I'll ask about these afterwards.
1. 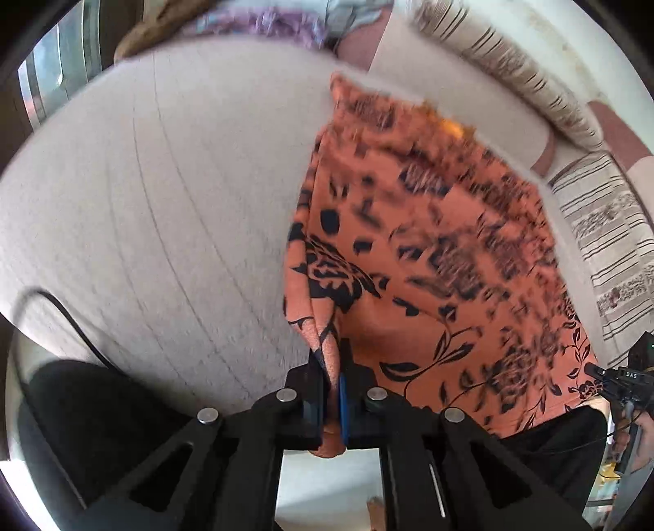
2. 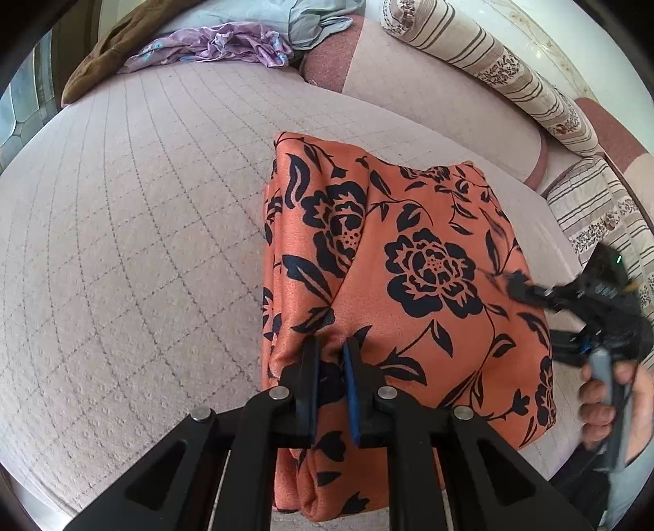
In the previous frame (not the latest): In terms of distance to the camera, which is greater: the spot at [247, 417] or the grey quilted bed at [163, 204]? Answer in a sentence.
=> Of the spot at [247, 417] and the grey quilted bed at [163, 204], the one farther from the camera is the grey quilted bed at [163, 204].
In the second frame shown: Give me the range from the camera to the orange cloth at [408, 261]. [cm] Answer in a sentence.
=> The range from the camera to the orange cloth at [408, 261] is 16.2 cm.
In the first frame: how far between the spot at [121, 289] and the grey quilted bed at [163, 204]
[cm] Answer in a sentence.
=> A string stretched from the spot at [121, 289] to the grey quilted bed at [163, 204] would measure 7.3 cm.
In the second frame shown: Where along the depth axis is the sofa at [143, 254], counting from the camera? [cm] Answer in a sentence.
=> The z-distance from the camera to the sofa at [143, 254] is 15.4 cm.
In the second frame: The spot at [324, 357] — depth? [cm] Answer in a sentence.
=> The estimated depth of the spot at [324, 357] from the camera is 11.4 cm.
